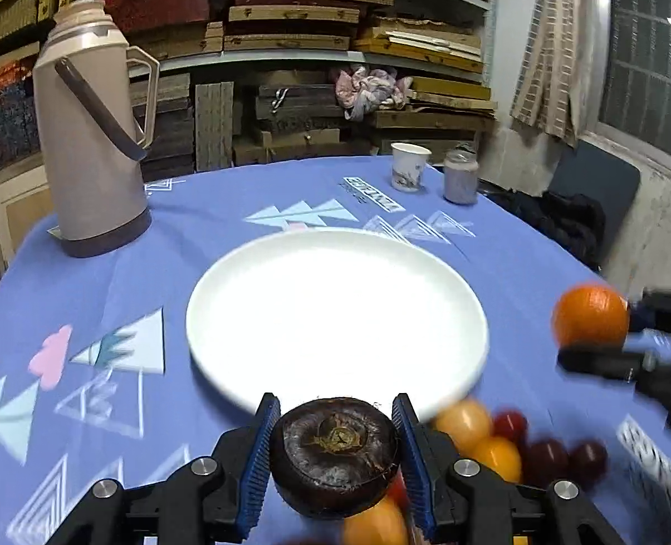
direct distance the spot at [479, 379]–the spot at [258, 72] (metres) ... 1.475
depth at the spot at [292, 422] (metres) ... 0.096
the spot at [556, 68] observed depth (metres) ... 1.079
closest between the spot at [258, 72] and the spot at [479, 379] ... spot at [479, 379]
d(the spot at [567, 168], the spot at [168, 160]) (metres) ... 1.754
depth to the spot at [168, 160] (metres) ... 1.290
